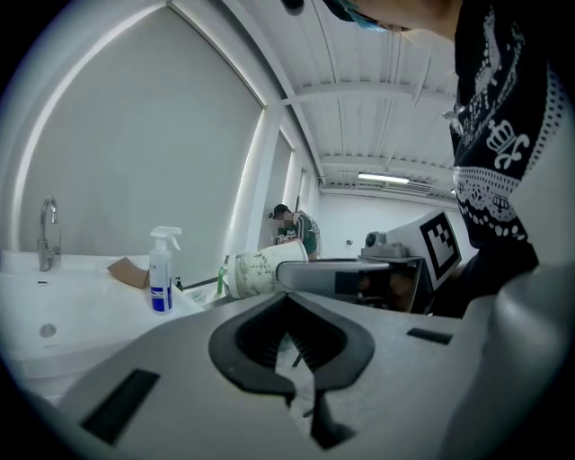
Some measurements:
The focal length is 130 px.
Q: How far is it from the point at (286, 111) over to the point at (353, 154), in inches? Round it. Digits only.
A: 74
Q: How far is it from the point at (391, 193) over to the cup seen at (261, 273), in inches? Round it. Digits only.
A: 171
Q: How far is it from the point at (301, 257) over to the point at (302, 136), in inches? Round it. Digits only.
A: 111
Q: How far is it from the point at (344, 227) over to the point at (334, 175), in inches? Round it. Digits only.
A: 61
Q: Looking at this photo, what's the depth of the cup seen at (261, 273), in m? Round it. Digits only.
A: 0.13
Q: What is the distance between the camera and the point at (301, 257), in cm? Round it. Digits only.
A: 13
